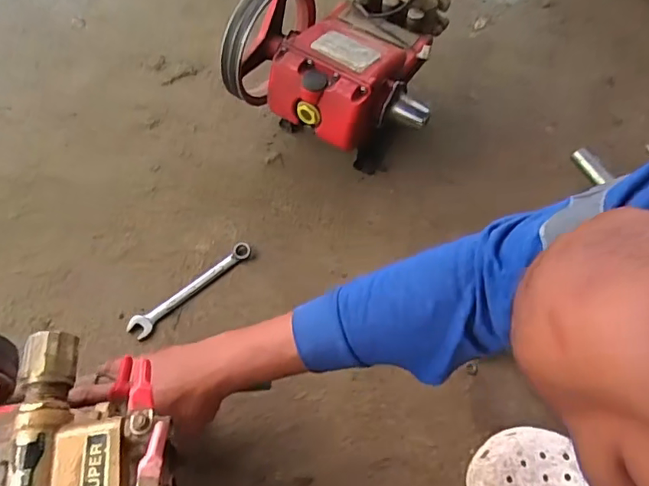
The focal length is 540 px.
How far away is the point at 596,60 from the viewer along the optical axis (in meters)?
1.03

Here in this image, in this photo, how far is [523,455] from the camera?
22.88 inches

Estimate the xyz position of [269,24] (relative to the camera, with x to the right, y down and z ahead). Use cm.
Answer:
(-7.5, -29.8, 71.8)

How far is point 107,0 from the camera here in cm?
100.2

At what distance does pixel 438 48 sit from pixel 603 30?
1.254 feet

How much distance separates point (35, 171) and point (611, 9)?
1.16m

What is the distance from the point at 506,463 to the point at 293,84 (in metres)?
0.49

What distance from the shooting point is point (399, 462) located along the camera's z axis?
61.3 centimetres

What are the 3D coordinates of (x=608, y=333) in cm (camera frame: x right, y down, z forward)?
(11.1, 3.5, 21.9)

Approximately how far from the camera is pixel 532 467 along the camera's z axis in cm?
57.5

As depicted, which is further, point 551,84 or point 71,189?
point 551,84

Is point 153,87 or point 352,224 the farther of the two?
point 153,87

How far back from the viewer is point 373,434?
24.66 inches

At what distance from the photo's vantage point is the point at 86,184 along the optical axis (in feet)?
2.55

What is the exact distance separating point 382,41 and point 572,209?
49.0cm

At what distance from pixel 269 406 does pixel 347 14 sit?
0.55 m

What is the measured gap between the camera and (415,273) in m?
0.45

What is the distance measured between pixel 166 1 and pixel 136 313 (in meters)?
0.64

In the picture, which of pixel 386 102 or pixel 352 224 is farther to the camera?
pixel 352 224

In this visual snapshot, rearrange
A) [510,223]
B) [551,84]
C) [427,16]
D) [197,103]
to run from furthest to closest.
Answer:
1. [551,84]
2. [197,103]
3. [427,16]
4. [510,223]

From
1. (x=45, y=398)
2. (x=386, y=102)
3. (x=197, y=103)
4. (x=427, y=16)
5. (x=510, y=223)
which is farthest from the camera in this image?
(x=197, y=103)

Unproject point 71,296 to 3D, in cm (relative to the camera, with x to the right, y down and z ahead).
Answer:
(-32.0, 6.7, 68.5)

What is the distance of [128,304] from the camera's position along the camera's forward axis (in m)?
0.69
